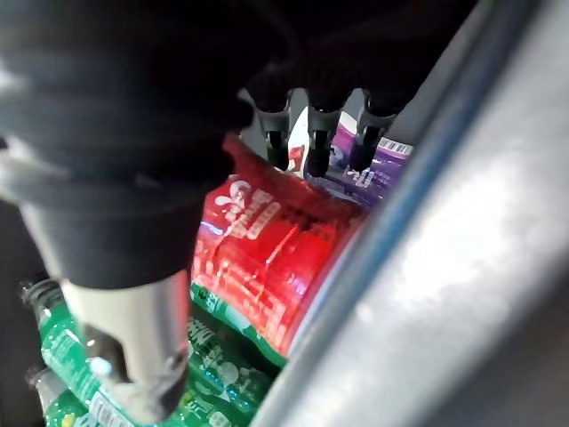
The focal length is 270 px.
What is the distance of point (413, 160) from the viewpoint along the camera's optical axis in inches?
3.64

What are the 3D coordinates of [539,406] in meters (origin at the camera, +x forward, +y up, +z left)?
(0.082, -0.058, -0.084)

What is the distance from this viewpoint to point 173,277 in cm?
7.2

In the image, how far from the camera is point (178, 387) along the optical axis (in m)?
0.10

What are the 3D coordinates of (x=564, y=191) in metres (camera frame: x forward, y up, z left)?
(0.062, 0.008, -0.068)

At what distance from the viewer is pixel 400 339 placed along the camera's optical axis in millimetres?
80

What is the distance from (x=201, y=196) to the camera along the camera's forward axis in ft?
0.20

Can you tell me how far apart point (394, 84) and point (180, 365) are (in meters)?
0.11

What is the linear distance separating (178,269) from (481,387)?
0.10m

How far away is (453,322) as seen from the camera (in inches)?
2.94

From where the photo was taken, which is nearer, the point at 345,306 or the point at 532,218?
the point at 532,218

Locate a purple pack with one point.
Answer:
(356, 173)

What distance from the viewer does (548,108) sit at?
2.56 inches

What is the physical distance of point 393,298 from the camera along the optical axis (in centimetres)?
8.3

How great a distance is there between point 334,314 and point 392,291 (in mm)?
21

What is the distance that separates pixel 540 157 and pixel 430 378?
66mm
